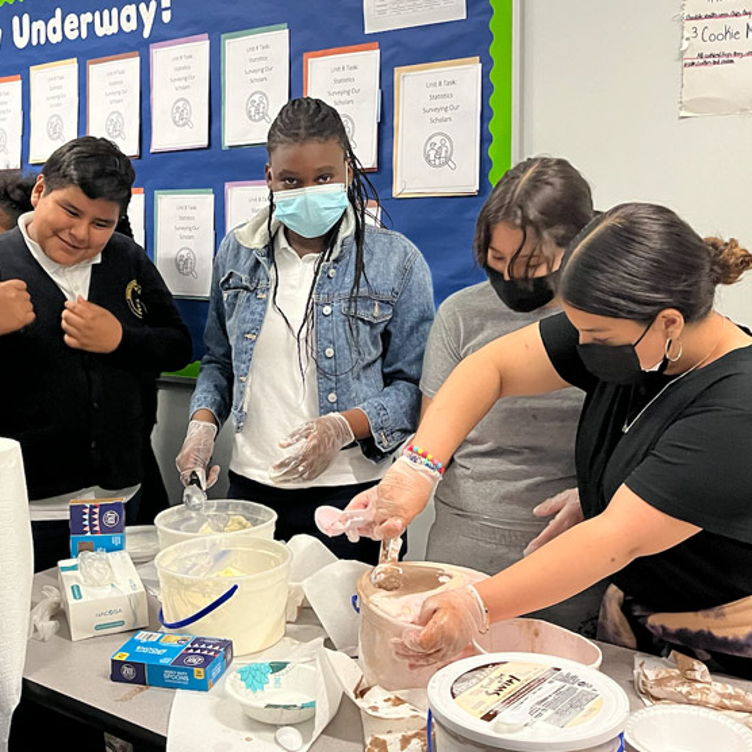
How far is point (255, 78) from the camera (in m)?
2.592
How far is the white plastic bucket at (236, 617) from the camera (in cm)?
141.1
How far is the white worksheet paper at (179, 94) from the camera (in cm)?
275.2
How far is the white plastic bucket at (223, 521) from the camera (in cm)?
173.2
